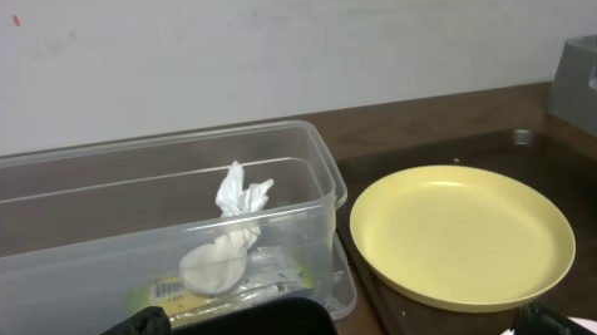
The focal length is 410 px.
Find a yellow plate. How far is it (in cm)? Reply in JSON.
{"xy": [464, 239], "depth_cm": 35.8}
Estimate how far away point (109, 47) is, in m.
0.51
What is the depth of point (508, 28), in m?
0.63
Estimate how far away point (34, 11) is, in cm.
46.8
